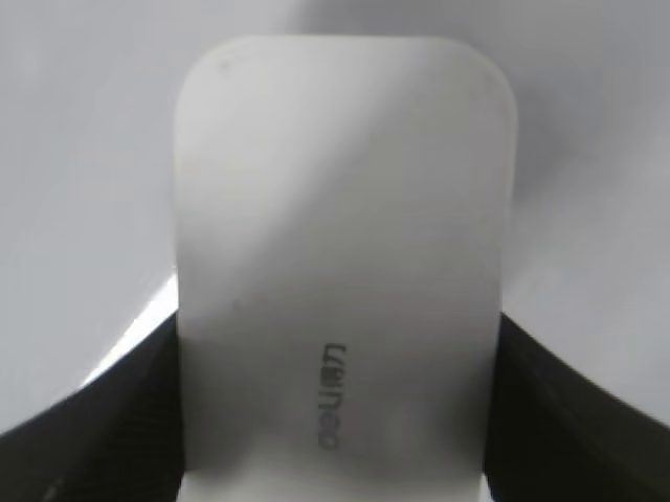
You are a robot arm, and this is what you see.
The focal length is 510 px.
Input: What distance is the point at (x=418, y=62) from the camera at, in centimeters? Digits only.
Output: 8.7
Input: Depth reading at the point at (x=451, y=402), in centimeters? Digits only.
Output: 9.6
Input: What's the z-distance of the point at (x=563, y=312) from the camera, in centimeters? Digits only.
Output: 20.0
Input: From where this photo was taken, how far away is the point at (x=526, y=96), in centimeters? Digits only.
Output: 17.9
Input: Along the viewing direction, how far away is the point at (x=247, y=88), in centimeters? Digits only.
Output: 8.8
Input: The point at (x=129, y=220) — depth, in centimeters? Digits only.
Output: 18.9
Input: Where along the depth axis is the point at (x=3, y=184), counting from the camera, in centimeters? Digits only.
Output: 18.5
